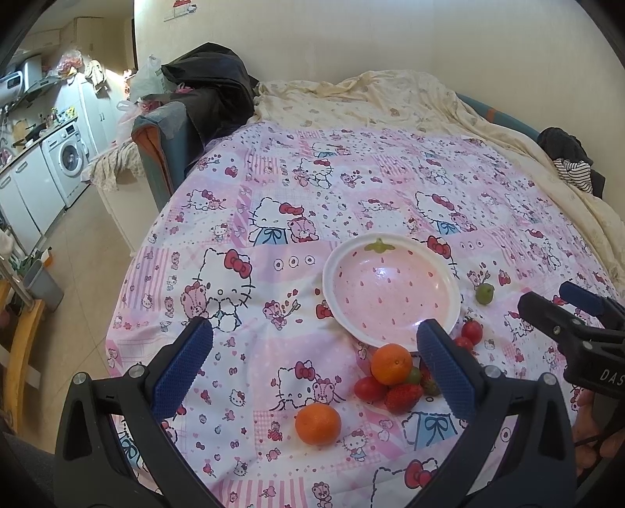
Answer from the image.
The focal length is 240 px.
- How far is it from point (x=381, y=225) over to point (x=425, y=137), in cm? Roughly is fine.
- 68 cm.
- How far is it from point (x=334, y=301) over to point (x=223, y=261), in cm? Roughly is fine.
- 16 cm.
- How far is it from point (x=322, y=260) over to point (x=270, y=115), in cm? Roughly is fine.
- 80 cm.
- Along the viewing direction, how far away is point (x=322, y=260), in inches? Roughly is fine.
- 14 in.
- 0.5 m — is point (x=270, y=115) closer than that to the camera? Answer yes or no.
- No.
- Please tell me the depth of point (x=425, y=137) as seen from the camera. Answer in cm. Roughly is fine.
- 82 cm.
